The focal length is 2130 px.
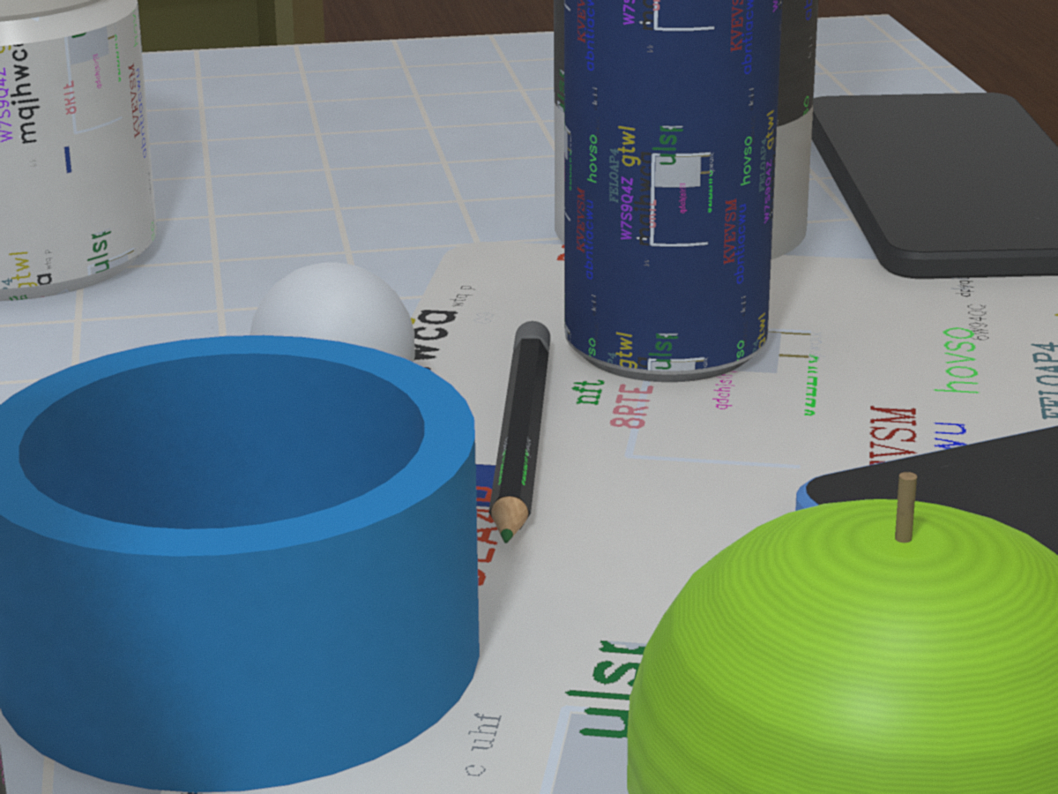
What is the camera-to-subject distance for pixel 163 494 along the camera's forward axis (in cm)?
44.4

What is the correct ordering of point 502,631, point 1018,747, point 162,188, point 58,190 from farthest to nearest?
point 162,188
point 58,190
point 502,631
point 1018,747

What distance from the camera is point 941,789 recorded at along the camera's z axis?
0.285m

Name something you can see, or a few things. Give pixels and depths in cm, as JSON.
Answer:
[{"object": "pencil", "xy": [520, 430], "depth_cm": 49.3}]

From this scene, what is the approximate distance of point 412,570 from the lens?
37.9 centimetres

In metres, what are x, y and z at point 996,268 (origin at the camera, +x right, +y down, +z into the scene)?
(0.132, -0.036, 0.599)

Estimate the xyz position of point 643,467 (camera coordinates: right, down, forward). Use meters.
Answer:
(0.027, 0.016, 0.495)

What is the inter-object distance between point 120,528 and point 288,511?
0.280ft

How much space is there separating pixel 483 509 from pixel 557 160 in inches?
6.96

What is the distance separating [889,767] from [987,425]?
0.789ft

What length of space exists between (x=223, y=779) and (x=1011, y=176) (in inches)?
14.58

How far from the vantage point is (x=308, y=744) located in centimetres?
37.8

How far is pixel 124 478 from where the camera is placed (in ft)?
1.433

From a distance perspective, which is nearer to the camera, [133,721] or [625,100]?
[133,721]

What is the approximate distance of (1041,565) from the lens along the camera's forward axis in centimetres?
31.0

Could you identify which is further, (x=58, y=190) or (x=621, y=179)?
(x=58, y=190)

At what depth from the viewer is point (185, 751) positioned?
375mm

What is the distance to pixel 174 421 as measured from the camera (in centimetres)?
43.9
